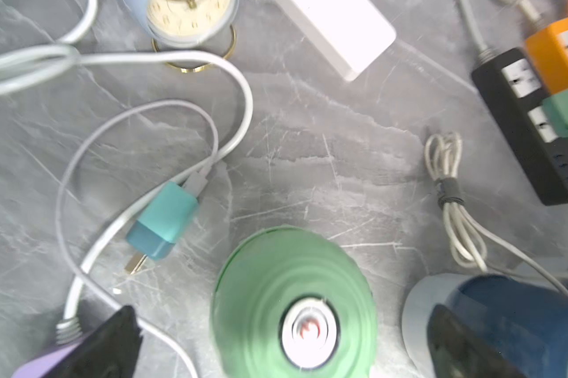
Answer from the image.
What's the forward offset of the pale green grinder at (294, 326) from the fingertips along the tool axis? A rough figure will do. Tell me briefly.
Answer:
1 inch ahead.
